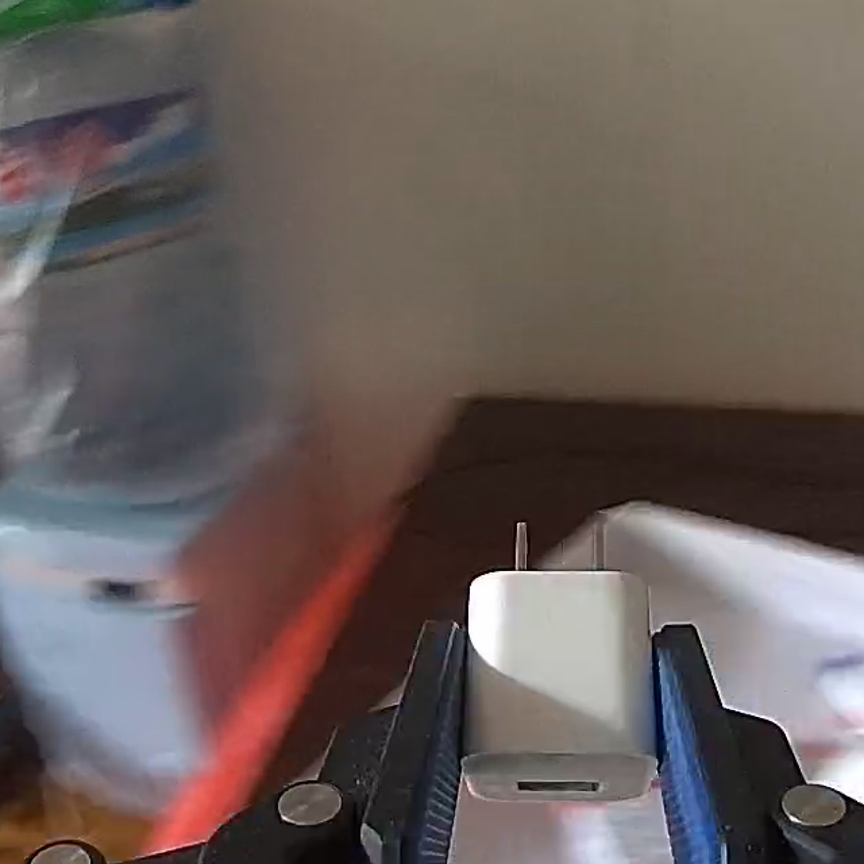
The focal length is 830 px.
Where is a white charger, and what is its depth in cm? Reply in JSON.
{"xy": [560, 652], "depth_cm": 11.3}
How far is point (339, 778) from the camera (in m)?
0.09
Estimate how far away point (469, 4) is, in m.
0.62
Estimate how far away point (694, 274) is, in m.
0.69
